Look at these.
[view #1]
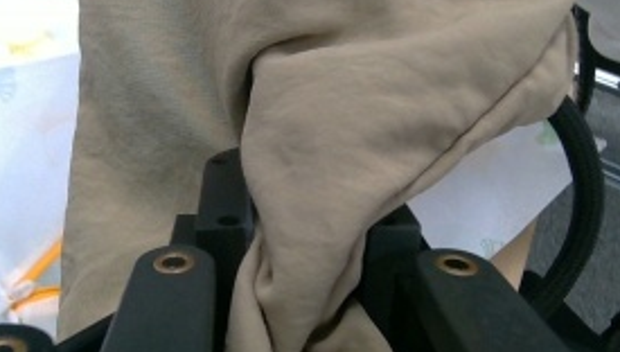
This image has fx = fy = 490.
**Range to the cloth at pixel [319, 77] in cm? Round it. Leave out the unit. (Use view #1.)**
8

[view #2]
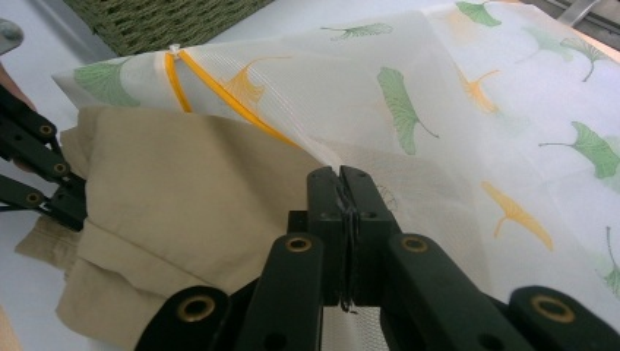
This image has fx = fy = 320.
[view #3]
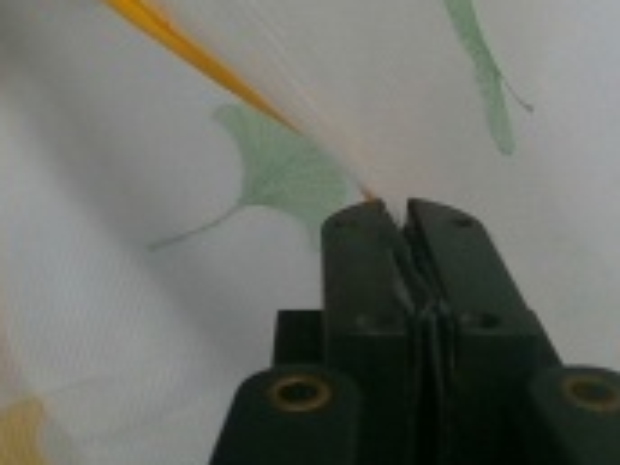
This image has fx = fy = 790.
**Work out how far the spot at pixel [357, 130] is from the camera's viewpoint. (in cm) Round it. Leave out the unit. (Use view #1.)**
8

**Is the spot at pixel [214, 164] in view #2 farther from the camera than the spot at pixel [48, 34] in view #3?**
No

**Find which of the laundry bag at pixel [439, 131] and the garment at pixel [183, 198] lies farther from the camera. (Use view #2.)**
laundry bag

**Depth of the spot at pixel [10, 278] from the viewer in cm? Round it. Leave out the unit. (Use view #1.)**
26

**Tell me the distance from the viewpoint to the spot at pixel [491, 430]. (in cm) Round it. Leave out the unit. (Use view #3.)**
8

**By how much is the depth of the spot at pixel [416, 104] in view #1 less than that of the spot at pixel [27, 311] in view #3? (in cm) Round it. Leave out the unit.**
13

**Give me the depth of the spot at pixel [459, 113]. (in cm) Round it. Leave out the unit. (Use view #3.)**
24

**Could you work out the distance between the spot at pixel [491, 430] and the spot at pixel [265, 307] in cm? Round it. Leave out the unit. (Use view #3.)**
14

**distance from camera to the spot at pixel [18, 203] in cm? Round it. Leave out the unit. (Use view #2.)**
17

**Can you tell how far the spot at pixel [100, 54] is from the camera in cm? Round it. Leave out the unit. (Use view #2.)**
31

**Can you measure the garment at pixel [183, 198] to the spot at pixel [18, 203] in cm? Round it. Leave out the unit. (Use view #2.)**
9

